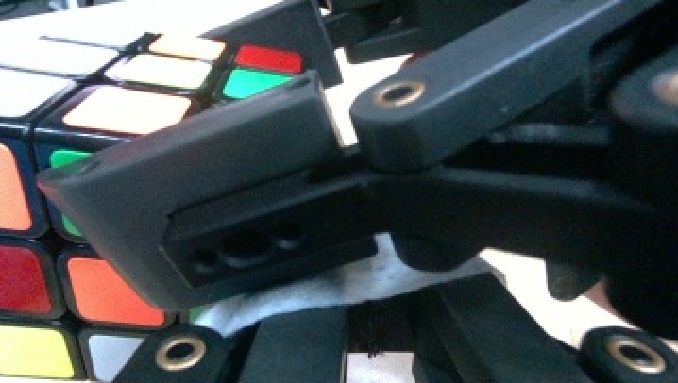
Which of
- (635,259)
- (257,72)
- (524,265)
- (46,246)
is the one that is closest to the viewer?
(635,259)

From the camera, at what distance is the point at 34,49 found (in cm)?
6.2

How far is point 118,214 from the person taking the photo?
0.040m

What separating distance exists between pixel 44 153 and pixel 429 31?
0.229ft

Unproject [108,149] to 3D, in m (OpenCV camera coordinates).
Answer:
(-0.024, -0.004, 0.042)

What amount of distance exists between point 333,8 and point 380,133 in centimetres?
6.4

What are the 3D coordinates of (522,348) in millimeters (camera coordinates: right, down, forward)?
(29, 25, 65)

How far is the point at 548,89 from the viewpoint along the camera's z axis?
34 mm

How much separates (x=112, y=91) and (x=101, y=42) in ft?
0.074

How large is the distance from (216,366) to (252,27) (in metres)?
0.066

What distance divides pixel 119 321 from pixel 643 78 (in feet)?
0.222

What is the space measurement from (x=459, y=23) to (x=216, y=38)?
0.166 feet

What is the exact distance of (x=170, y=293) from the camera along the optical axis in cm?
4.6

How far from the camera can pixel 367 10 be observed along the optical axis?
0.085 metres

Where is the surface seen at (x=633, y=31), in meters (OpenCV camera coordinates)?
(0.026, -0.014, 0.037)

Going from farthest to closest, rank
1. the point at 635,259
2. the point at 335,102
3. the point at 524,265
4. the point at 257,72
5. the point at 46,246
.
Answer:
the point at 335,102 > the point at 524,265 > the point at 257,72 > the point at 46,246 > the point at 635,259

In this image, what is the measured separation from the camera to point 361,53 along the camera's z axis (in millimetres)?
89

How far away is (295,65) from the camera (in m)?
0.079

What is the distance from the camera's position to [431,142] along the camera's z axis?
31 mm

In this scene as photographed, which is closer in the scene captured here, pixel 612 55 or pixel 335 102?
pixel 612 55

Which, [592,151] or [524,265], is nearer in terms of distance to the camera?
[592,151]

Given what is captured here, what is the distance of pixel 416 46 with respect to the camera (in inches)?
3.37

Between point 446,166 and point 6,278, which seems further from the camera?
point 6,278
